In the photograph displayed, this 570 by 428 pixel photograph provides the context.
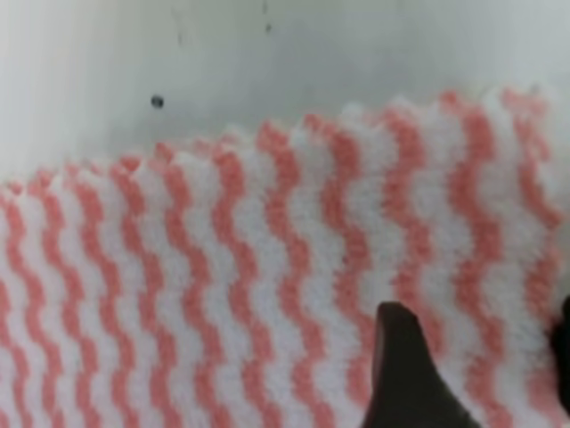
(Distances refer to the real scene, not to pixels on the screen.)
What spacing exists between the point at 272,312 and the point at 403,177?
0.148 feet

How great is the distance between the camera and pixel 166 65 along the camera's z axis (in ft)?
0.427

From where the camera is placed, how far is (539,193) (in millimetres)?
116

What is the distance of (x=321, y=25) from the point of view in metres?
0.118

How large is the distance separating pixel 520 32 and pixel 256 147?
6.2 cm

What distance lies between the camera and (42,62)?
0.140 meters

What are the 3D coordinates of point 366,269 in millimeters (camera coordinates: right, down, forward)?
(23, 10, 134)

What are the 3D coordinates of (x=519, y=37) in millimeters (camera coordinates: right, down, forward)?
(48, -38, 107)

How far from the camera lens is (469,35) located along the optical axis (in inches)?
4.32

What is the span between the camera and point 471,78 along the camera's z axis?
11.2 cm

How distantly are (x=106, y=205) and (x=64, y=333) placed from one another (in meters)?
0.040

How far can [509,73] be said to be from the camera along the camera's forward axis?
109 mm

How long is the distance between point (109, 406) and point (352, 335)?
0.239 feet

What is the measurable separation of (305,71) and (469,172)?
0.043 metres

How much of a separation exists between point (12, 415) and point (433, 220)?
13.7cm

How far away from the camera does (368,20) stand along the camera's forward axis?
0.115 meters

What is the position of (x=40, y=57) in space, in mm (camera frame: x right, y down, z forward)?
(-60, -44, 140)

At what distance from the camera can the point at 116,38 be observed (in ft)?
0.433
